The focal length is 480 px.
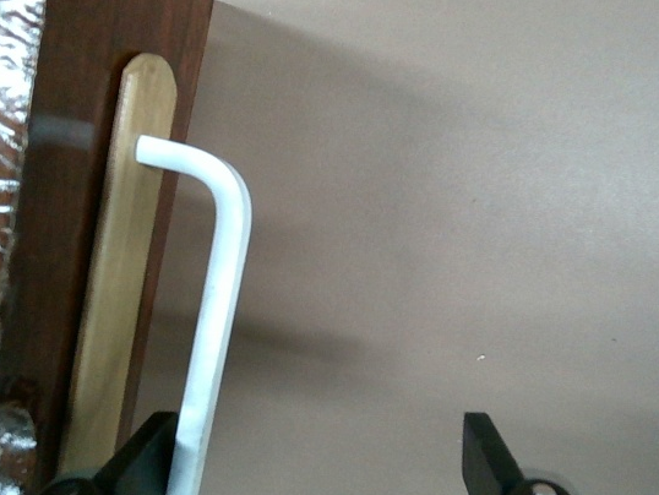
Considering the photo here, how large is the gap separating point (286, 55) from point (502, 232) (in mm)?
159

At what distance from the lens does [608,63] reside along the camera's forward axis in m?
0.255

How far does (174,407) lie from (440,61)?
258 millimetres

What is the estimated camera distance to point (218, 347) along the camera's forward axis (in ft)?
0.423

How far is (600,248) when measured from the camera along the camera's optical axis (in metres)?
0.262

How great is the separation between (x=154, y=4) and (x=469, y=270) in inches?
7.92

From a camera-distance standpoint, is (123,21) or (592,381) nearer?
(123,21)

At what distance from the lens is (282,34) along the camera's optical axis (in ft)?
0.891

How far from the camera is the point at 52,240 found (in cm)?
12.0

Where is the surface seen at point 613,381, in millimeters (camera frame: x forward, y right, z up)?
(266, 166, -79)

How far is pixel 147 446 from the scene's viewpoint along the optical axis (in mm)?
128

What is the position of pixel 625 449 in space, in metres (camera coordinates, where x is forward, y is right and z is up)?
(0.268, 0.176, -0.120)

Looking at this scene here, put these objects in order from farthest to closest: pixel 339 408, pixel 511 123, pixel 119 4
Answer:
pixel 339 408, pixel 511 123, pixel 119 4

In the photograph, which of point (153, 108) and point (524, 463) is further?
point (524, 463)

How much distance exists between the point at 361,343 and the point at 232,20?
200 millimetres

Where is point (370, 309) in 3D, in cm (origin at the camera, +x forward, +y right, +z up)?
(27.8, 2.4, -3.7)

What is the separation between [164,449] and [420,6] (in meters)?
0.249

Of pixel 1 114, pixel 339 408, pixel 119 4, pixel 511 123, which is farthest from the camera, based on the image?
pixel 339 408

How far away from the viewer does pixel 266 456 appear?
0.291 metres

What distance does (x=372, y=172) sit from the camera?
27.2 cm

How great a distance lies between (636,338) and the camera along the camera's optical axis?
0.865 ft

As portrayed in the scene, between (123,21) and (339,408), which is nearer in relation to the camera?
(123,21)

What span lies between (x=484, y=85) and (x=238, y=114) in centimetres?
14.0
